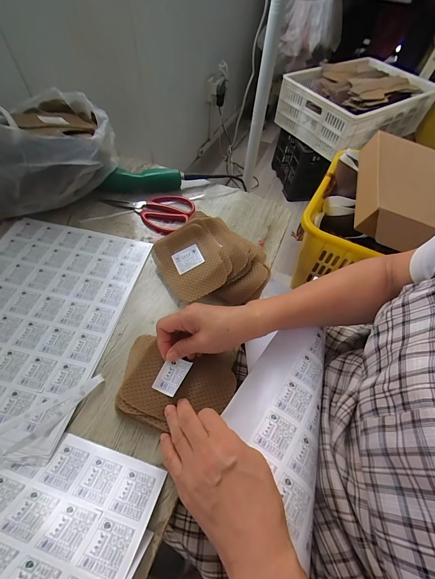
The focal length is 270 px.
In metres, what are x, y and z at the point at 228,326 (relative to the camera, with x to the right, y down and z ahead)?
(0.012, 0.043, 0.310)

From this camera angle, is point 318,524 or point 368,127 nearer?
point 318,524

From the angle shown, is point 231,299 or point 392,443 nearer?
point 392,443

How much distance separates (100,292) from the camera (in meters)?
0.428

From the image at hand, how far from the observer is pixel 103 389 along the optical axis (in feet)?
1.141

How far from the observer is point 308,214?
80.4cm

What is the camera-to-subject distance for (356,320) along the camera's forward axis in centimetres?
37.0

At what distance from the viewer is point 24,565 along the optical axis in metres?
0.215

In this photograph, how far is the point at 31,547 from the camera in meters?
0.228

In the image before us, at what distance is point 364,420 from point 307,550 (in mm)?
123

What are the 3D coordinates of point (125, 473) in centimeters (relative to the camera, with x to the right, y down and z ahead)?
(-10.0, 20.0, 29.3)

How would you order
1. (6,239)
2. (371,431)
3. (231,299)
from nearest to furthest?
(371,431)
(231,299)
(6,239)

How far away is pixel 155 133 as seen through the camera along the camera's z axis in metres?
1.383

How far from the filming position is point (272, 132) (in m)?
1.909

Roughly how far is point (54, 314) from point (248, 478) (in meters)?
0.345

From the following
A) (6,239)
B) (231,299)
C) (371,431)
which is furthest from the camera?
(6,239)

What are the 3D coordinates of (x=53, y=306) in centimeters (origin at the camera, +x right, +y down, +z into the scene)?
(-25.1, 2.6, 41.1)

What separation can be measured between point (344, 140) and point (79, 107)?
102.7 centimetres

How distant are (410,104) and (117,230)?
146.9 cm

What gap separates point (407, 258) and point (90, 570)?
458 millimetres

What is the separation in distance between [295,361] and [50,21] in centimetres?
131.6

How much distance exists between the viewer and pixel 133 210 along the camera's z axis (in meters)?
0.543

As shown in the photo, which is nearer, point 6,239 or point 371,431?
point 371,431
